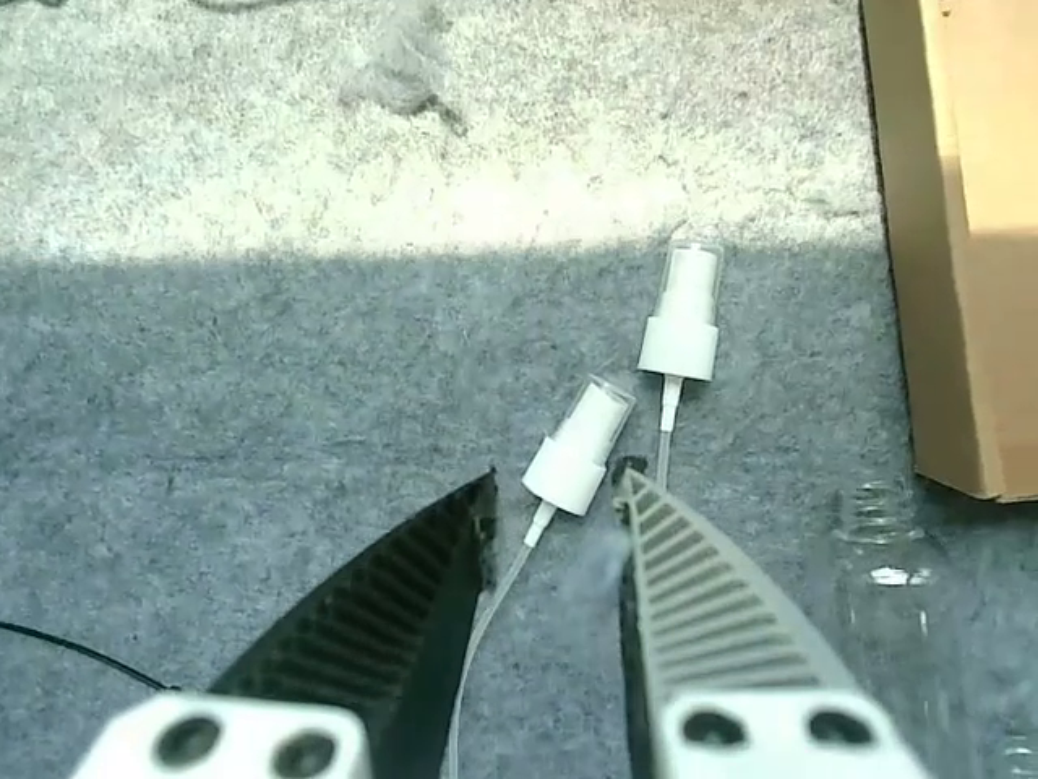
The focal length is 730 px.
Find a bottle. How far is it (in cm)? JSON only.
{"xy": [892, 620], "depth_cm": 23.7}
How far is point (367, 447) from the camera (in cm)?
25.0
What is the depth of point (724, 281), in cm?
23.3
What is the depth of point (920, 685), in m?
0.238
